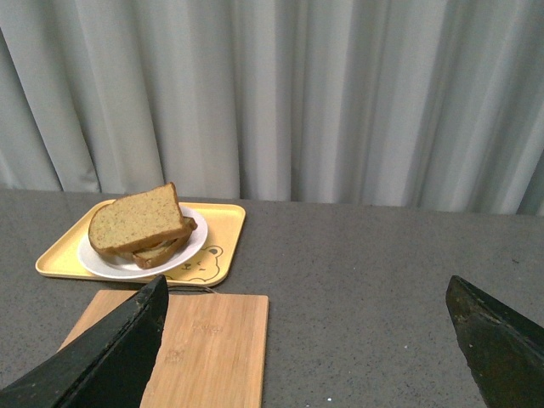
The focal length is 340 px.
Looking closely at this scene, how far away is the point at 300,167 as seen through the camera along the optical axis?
723 mm

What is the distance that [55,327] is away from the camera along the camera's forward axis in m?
0.434

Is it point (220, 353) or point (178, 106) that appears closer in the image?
point (220, 353)

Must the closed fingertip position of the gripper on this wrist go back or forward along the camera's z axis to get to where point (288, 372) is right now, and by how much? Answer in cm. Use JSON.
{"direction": "forward", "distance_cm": 27.7}

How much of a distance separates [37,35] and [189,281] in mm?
503

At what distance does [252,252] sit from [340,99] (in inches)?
12.52

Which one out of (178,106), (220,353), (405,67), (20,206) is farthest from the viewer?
(20,206)

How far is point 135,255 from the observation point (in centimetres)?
50.3

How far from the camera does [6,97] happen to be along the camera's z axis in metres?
0.640

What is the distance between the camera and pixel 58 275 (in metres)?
0.512

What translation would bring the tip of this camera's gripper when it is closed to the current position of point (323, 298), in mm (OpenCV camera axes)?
(63, 104, 372)

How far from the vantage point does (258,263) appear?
541 mm

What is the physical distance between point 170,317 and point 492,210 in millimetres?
667

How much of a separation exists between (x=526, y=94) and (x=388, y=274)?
41.5 centimetres

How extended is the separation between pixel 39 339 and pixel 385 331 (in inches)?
17.07

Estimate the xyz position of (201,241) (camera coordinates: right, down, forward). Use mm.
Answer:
(-113, 53, 536)

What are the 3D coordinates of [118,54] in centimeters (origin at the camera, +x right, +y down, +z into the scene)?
(-26.3, -26.3, 57.5)

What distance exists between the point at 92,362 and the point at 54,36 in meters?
0.725

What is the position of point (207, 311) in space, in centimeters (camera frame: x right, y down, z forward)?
(-8.3, 13.4, 43.7)

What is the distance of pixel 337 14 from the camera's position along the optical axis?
555mm

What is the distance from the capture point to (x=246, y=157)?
0.709m

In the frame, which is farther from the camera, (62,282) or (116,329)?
(62,282)

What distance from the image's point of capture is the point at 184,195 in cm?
74.5

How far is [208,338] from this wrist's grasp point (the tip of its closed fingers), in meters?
0.339

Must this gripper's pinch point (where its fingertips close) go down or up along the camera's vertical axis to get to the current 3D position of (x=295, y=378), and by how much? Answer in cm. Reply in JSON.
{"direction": "down", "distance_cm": 16.6}

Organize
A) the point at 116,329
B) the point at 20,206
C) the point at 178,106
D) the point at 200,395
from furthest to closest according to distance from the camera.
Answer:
the point at 20,206
the point at 178,106
the point at 200,395
the point at 116,329

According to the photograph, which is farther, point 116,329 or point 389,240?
point 389,240
